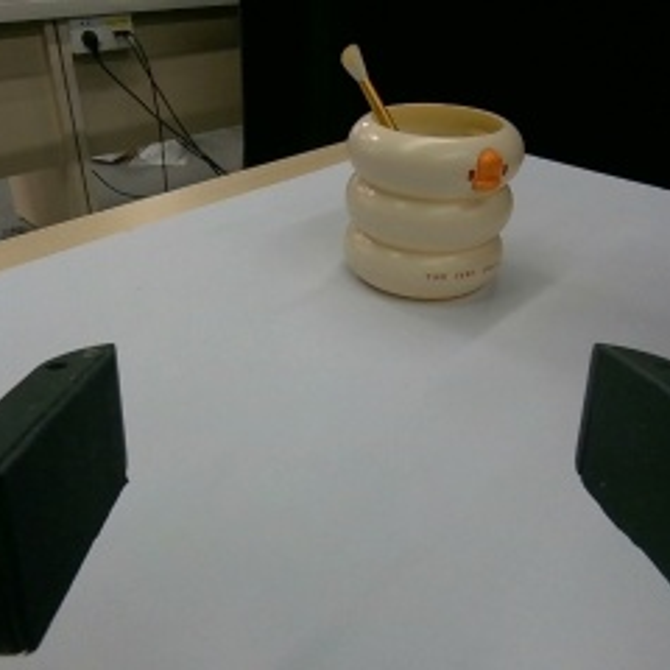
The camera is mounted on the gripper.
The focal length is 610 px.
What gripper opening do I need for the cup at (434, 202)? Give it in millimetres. Just about 97 millimetres.
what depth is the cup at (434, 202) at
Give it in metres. Close to 0.342 metres.
